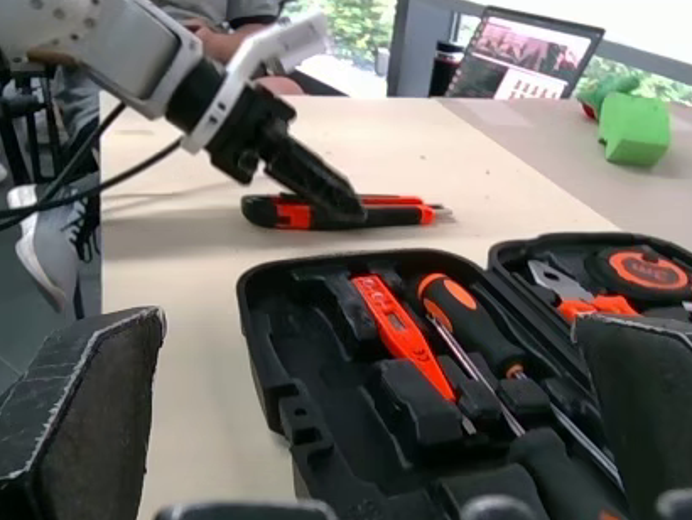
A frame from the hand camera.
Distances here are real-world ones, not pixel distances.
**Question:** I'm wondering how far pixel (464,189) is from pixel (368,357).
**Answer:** 277 mm

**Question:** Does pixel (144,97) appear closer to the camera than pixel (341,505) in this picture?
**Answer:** no

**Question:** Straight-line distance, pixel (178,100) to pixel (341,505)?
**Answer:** 251 mm

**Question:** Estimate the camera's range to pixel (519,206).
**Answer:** 538 mm

